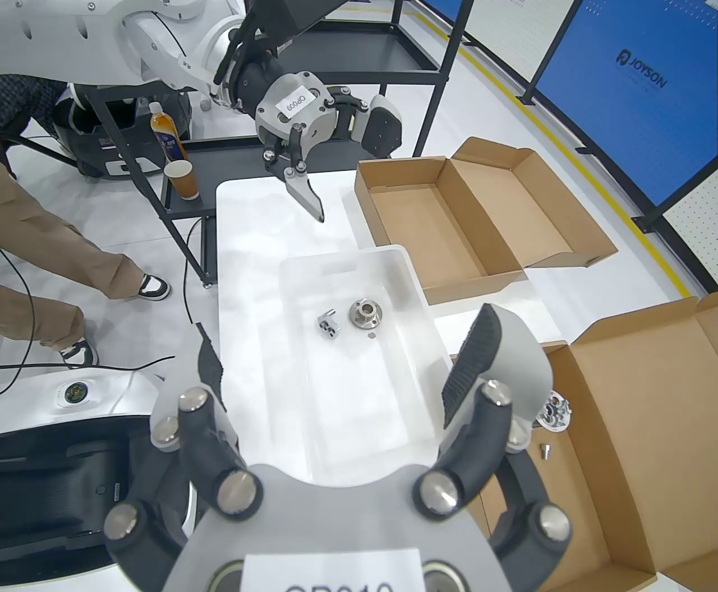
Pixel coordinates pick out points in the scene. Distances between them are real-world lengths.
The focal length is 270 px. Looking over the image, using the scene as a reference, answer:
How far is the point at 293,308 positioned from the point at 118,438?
0.56 meters

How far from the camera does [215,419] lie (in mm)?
78

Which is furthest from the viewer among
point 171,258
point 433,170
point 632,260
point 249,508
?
point 632,260

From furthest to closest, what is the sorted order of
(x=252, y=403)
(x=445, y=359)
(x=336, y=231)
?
(x=336, y=231) → (x=252, y=403) → (x=445, y=359)

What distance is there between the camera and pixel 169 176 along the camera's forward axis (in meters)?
0.76

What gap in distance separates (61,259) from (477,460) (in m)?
1.17

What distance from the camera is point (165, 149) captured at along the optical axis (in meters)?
0.80

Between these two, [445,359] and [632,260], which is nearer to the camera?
[445,359]

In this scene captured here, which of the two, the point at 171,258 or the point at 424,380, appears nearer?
the point at 424,380

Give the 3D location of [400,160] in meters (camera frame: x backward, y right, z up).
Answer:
(-0.570, 0.114, 0.292)

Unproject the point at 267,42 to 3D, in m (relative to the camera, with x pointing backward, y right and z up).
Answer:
(-0.212, -0.066, 0.213)

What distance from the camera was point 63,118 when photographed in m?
1.09

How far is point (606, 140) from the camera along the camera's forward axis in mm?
1596

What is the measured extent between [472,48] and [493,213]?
302.1cm

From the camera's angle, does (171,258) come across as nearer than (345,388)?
No

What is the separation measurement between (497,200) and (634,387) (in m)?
0.41

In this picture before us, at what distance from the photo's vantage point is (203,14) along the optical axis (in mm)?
220

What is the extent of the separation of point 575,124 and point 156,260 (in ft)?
8.92

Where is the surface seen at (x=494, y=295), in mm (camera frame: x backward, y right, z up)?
(-505, 280, 1)

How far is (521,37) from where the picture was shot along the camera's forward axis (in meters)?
1.86

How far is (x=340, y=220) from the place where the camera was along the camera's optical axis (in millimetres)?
555

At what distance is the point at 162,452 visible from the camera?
3.02 inches

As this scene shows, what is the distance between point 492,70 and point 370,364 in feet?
10.26
